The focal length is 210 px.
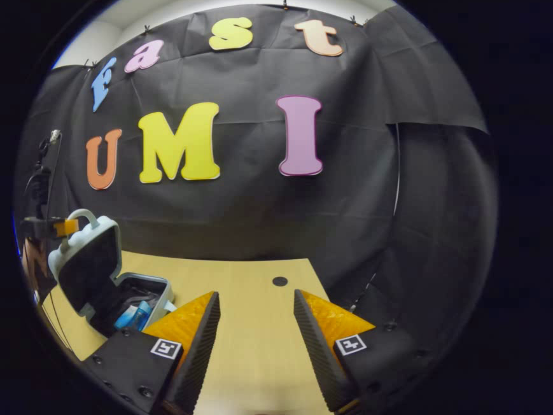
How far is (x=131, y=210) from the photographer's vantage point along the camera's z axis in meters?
0.755

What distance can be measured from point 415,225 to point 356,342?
3.002 feet

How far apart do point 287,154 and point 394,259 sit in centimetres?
75.0

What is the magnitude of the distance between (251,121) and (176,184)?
395mm

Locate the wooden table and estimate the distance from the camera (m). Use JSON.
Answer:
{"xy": [254, 309], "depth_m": 0.563}

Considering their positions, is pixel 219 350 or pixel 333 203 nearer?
pixel 219 350

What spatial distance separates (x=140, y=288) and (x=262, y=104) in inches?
32.73

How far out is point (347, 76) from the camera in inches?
27.09

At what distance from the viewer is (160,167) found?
2.371ft

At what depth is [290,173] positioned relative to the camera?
76.3 cm

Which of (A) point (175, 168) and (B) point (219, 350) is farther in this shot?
(A) point (175, 168)

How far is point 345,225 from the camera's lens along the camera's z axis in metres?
0.849

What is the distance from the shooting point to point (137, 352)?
1.96 inches

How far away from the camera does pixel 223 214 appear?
78.5 cm

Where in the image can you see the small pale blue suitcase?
(153, 284)

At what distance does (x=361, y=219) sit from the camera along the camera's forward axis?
2.794 feet

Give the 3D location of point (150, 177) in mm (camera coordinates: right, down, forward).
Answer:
(-499, -146, 724)

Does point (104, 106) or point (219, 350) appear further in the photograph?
point (104, 106)

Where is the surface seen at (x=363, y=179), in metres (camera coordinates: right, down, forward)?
(0.367, -0.135, 0.818)
